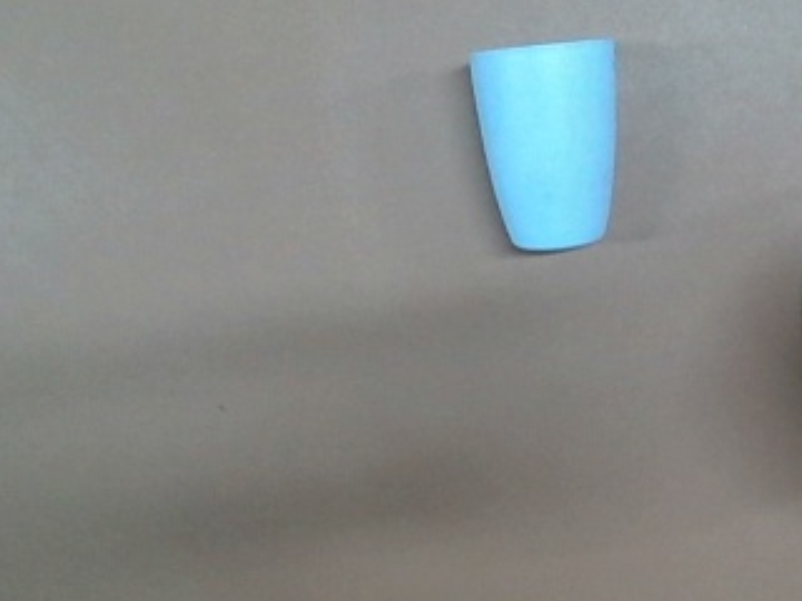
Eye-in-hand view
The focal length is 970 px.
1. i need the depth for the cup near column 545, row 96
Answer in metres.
Around 0.492 m.
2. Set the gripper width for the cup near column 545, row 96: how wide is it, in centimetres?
I'd say 6.8 cm.
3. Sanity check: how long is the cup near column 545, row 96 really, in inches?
Estimated 4.2 in.
